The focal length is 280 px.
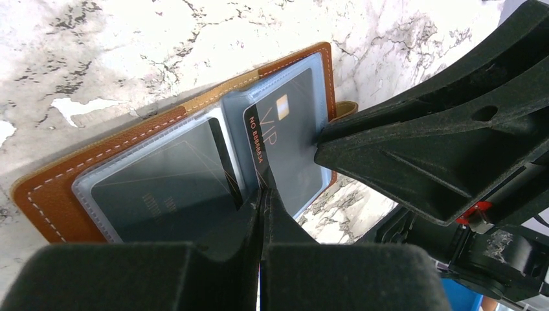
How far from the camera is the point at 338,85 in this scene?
189 millimetres

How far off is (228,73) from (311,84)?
5.2 centimetres

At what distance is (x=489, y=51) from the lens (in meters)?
0.134

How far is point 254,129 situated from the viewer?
12.9 centimetres

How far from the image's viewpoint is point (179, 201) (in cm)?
11.3

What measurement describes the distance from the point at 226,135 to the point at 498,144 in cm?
12.5

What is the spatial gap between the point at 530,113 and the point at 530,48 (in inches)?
1.44

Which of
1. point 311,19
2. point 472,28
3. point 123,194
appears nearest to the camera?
point 123,194

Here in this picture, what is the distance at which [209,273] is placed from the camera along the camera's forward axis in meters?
0.042

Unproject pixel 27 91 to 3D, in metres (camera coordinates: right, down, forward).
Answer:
(-0.072, -0.019, 0.080)

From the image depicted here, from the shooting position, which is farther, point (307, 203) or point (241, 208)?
point (307, 203)

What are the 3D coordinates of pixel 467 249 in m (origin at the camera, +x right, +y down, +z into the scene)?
(0.227, 0.107, 0.331)

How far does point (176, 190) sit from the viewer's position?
111 mm

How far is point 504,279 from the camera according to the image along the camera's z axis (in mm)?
300

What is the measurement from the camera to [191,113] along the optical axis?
0.366ft

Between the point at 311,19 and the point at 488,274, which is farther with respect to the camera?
the point at 488,274

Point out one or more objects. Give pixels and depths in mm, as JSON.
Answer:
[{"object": "card holder", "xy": [45, 194], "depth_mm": 82}]

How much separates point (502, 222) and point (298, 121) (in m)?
0.115
